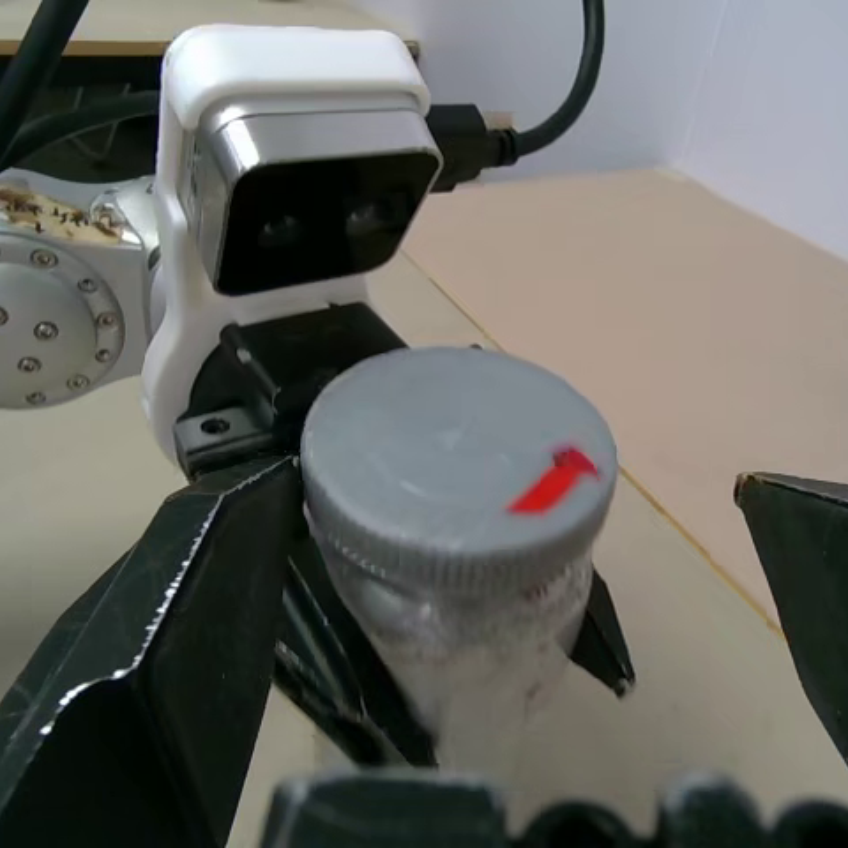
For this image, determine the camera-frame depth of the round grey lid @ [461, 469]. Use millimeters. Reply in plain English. The distance between the lens and the round grey lid @ [461, 469] is 97 millimeters.
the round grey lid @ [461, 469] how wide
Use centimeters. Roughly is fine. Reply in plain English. In reality, the round grey lid @ [461, 469] is 4 centimeters wide.
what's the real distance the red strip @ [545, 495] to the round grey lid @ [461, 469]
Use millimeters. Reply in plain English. The real-world distance between the red strip @ [545, 495] and the round grey lid @ [461, 469] is approximately 12 millimeters.
